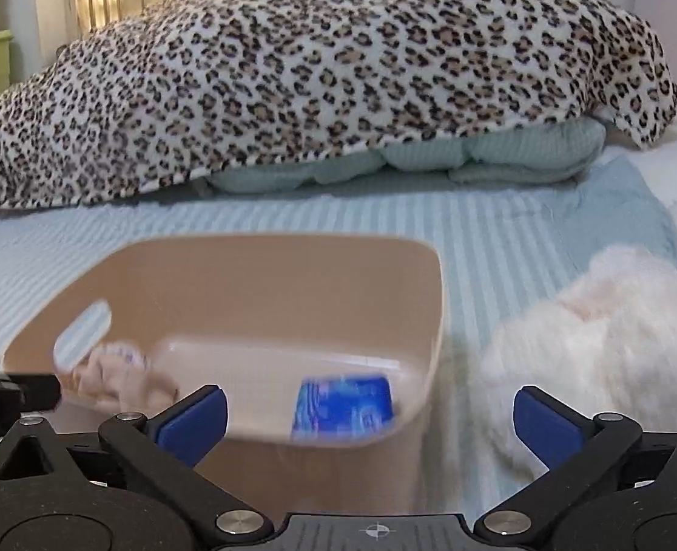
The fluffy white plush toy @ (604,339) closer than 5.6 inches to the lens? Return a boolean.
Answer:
false
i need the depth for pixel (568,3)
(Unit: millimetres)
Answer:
533 millimetres
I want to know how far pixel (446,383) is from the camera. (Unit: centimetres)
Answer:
35.1 centimetres
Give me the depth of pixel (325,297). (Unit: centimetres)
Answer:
37.8 centimetres
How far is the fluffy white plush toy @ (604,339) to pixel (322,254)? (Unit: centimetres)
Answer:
22.1 centimetres
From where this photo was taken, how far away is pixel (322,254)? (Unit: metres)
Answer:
0.364 metres
